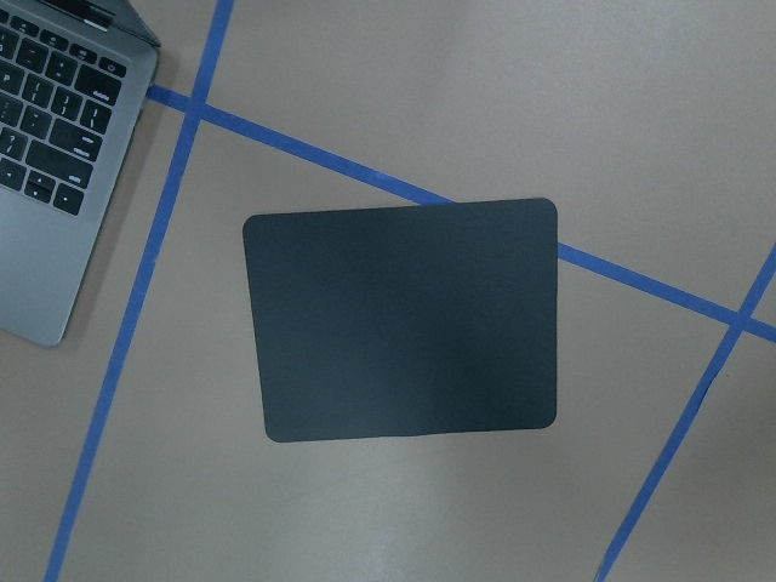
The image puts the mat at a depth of 38.7 cm.
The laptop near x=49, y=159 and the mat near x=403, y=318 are 25.1 cm apart.
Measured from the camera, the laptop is 35.6 cm away.
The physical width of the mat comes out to 20.8 cm.
